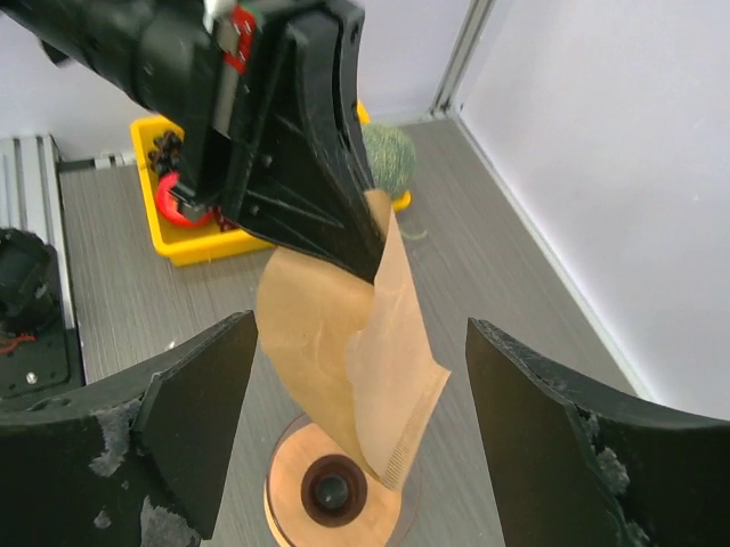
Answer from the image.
(1) Point to the green ball, then give the depth in inches.
Solution: 388,154, 23.6 in
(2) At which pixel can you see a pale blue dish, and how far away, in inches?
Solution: I can't see the pale blue dish here.
(3) Looking at this photo, what's the depth of the spot at pixel 327,356, in inches?
Solution: Roughly 8.3 in.
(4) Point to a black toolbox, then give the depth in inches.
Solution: No black toolbox in view, so I can't say.
(5) Give the pixel coordinates of the dripper.
Solution: 292,503
